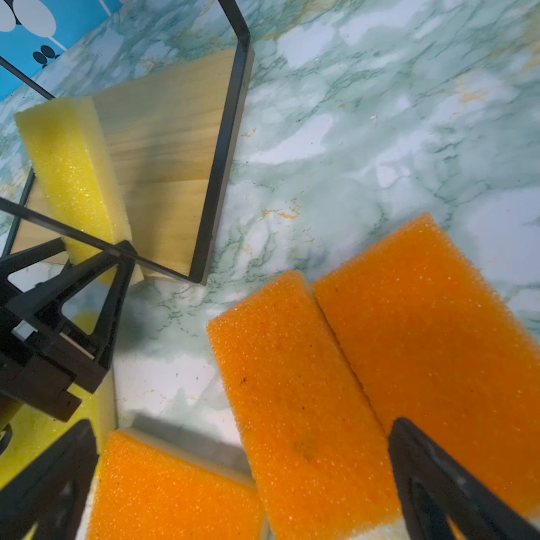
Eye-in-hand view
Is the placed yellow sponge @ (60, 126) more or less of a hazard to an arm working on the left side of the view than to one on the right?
more

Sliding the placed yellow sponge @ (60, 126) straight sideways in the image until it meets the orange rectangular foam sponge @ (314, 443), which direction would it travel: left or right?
right

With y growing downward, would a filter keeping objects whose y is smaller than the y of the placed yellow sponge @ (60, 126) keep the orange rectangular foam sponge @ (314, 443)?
no

